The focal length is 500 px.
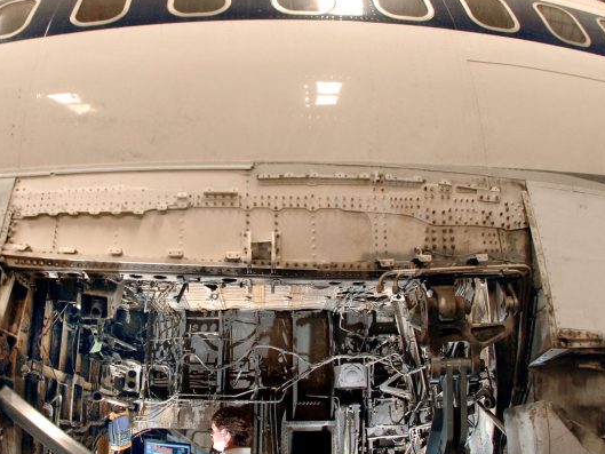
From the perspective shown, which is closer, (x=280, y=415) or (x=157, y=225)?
(x=157, y=225)

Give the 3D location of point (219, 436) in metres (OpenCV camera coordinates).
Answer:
(-0.61, 1.50, 3.44)

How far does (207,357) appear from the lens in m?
4.67

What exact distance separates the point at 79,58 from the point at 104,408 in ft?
9.30

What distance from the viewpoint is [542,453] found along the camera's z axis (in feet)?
11.0

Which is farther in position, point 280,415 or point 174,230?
point 280,415

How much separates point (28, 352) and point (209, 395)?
2008 mm

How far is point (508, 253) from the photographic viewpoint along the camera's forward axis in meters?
3.48

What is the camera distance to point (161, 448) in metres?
4.98

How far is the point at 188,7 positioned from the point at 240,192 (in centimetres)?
179

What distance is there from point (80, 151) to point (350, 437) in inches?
135

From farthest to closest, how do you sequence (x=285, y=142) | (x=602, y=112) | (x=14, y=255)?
(x=602, y=112), (x=285, y=142), (x=14, y=255)

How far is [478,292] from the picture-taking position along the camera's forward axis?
3.43 m

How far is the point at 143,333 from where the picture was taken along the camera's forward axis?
4351 mm

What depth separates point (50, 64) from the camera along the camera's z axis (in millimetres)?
3554

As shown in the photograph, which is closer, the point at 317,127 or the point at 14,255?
the point at 14,255

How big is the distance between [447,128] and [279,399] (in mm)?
2625

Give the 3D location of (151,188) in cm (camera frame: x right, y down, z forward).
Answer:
(-102, -26, 319)

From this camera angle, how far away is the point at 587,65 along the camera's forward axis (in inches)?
171

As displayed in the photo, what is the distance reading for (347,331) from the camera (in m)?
4.43

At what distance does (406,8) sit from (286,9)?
0.97m

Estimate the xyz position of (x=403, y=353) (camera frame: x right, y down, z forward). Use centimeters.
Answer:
(73, 99, 399)

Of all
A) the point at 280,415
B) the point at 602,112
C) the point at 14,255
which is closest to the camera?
the point at 14,255
